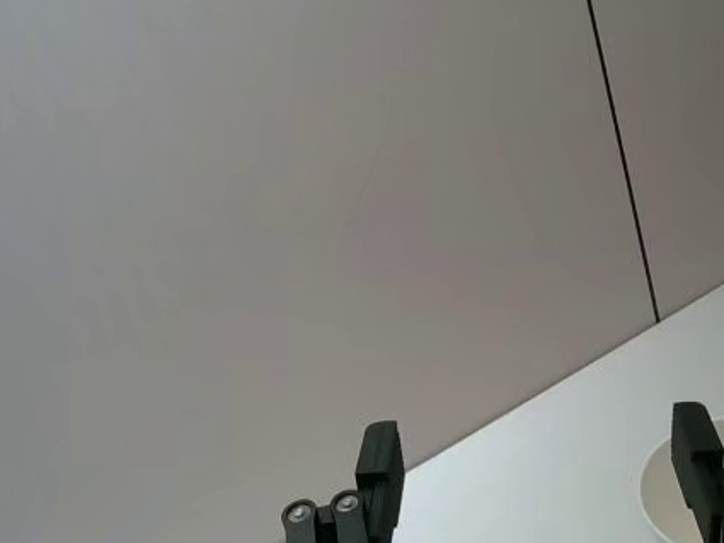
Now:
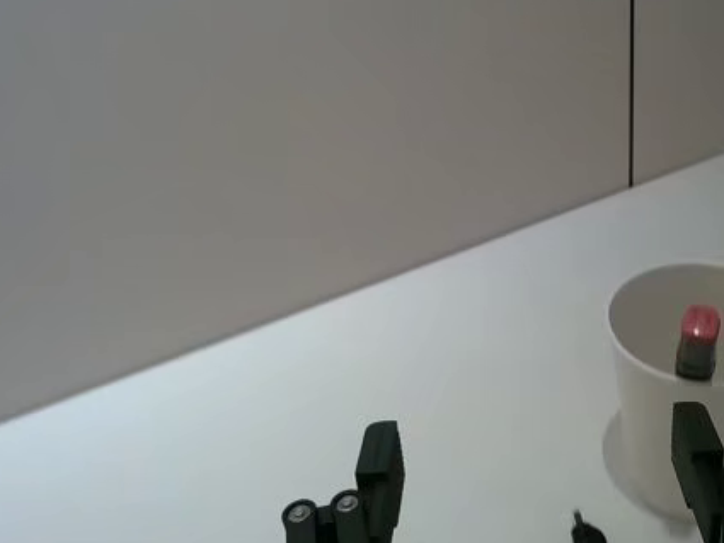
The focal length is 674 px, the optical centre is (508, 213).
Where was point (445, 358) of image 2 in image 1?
[495, 542]
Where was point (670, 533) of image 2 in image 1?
out of view
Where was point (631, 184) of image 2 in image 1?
[656, 320]
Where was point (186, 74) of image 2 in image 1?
[212, 302]
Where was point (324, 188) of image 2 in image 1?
[355, 383]
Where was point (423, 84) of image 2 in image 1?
[435, 267]
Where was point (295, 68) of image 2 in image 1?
[312, 277]
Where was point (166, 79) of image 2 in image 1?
[194, 310]
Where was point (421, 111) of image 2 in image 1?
[437, 292]
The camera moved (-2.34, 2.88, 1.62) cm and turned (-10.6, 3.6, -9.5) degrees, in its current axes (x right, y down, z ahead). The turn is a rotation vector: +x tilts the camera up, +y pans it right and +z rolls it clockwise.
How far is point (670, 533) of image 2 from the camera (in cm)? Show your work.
In image 1: out of view, so can't triangulate
Depth ≈ 33.9 cm
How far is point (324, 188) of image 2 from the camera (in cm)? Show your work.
In image 1: (355, 383)
Lens distortion: small
With the camera's turn undone = (355, 383) rotated by (10.6, -3.6, 9.5) degrees = (299, 227)
Disparity in y = 227 - 188 = 39 px
Pixels from centre = 227 - 213 = 14 px
Depth = (focal length * move down - pixels from centre * move ahead) / disparity = (674 * 2.88 - 14 * 1.62) / 39 = (1941.12 - 22.68) / 39 = 1918.44 / 39 = 49.2 cm
